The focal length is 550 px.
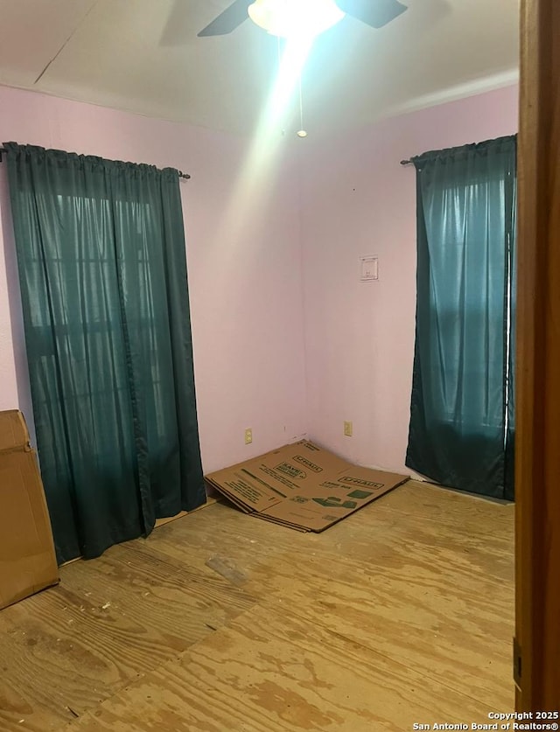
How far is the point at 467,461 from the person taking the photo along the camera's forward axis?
3488mm

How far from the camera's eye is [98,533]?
2977mm

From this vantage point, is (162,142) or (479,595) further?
(162,142)

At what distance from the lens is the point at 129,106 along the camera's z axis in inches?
121

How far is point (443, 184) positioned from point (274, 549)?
2.37 meters

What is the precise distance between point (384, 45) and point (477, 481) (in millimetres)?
2531

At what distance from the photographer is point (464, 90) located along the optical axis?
3.18 meters

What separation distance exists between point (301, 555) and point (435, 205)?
2225 millimetres

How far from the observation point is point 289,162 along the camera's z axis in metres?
4.11

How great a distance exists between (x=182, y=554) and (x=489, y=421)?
197cm

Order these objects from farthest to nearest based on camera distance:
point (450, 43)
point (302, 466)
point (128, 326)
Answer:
point (302, 466) → point (128, 326) → point (450, 43)

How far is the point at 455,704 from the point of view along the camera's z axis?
1.81m

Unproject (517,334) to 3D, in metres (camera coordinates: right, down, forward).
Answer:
(0.26, -0.04, 0.61)

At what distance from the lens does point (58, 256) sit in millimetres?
2801

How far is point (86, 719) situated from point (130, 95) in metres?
2.89

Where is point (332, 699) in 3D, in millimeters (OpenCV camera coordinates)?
(178, 1143, 1870)

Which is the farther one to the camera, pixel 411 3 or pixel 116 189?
pixel 116 189

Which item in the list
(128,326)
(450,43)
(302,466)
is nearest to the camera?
(450,43)

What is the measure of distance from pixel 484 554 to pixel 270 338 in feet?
6.82

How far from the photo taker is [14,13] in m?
2.09

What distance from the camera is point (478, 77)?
300 cm

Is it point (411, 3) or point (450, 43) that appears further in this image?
point (450, 43)

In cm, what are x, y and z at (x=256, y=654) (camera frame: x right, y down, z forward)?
(-9, 112, 212)
